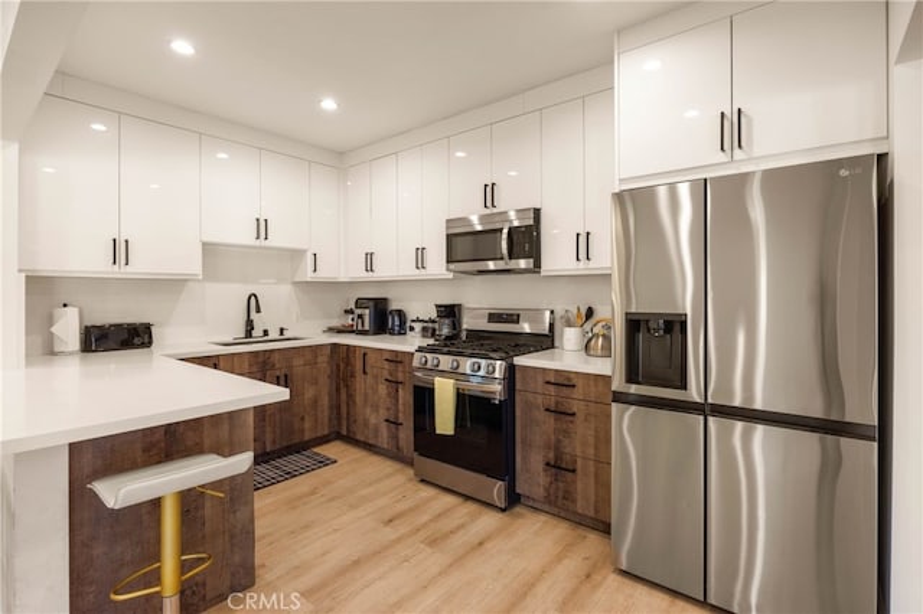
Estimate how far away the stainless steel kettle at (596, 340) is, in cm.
266.2
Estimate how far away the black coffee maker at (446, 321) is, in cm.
368.0
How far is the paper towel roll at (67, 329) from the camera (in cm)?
283.0
